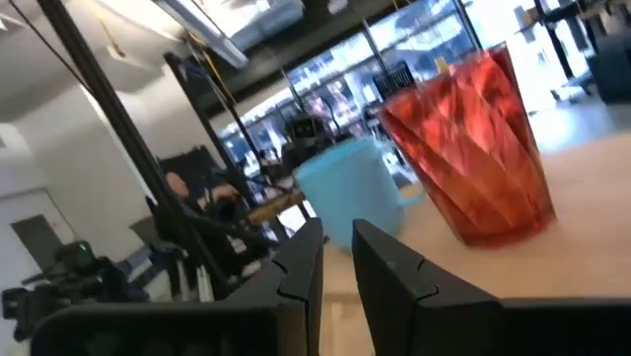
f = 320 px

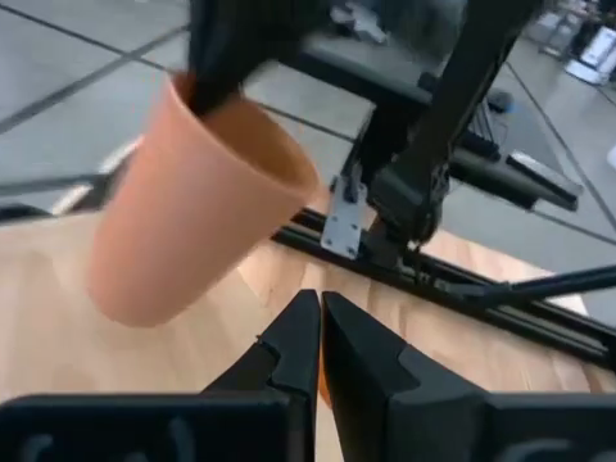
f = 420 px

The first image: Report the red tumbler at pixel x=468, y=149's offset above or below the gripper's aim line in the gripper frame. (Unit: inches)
up 0.2 in
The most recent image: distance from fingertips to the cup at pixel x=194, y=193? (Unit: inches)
3.3 in
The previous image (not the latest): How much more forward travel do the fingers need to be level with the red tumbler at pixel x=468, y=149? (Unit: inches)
3.4 in
